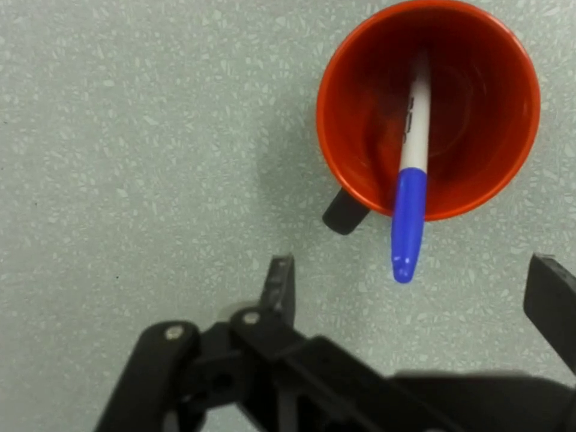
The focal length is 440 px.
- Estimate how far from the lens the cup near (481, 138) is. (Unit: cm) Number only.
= 21.5
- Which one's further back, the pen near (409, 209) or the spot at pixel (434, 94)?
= spot at pixel (434, 94)
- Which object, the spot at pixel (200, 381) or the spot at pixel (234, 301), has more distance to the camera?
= spot at pixel (234, 301)
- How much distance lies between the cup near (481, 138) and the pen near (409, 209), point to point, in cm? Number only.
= 7.4
